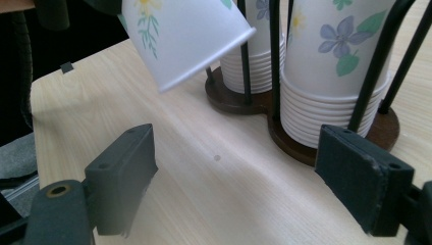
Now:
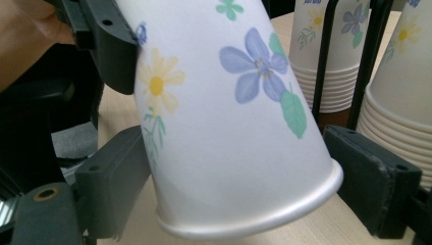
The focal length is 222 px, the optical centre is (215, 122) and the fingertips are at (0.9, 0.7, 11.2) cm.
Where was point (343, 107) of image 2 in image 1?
[267, 88]
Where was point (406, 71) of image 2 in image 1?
[302, 54]
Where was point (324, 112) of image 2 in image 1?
[254, 93]
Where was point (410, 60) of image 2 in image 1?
[303, 44]
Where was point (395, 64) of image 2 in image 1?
[295, 48]
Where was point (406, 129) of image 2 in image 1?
[314, 102]
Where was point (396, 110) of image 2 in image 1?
[303, 89]
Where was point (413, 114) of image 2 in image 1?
[315, 90]
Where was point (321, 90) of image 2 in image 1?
[248, 73]
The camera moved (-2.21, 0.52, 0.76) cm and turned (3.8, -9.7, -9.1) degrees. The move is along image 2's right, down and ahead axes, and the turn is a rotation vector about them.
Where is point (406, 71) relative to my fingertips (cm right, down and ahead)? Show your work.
Match in image 1: (302, 54)
Lens distortion: small
Corrected for the turn = (302, 54) rotated by (-3.8, 9.7, 9.1) degrees = (356, 83)
Shift in x = 356 − 406 = -50 px
Pixels from centre = 356 − 215 = 141 px
Depth = (focal length × move right − pixels from centre × move ahead) / shift = (222 × (-2.21) − 141 × 0.76) / (-50) = (-490.62 − 107.16) / (-50) = -597.78 / (-50) = 12.0 cm
Right of the camera = (x − centre x) × depth / focal length = (406 − 215) × 12.0 / 222 = 10.3 cm
Down from the camera = (y − centre y) × depth / focal length = (71 − 122) × 12.0 / 222 = -2.8 cm
Offset = (right, down, depth) − fingertips = (10.3, -2.8, 12.0) − (0.9, 0.7, 11.2) = (9.4, -3.5, 0.8) cm
Between the fingers? no
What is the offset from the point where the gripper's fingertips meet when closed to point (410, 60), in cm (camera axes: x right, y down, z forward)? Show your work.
Match in image 1: (303, 44)
Lens distortion: small
Corrected for the turn = (303, 44) rotated by (-3.8, 9.7, 9.1) degrees = (359, 73)
Shift in x = 359 − 410 = -51 px
Pixels from centre = 359 − 215 = 144 px
Depth = (focal length × move right − pixels from centre × move ahead) / shift = (222 × (-2.21) − 144 × 0.76) / (-51) = (-490.62 − 109.44) / (-51) = -600.06 / (-51) = 11.8 cm
Right of the camera = (x − centre x) × depth / focal length = (410 − 215) × 11.8 / 222 = 10.4 cm
Down from the camera = (y − centre y) × depth / focal length = (60 − 122) × 11.8 / 222 = -3.3 cm
Offset = (right, down, depth) − fingertips = (10.4, -3.3, 11.8) − (0.9, 0.7, 11.2) = (9.5, -4.0, 0.6) cm
Between the fingers? no
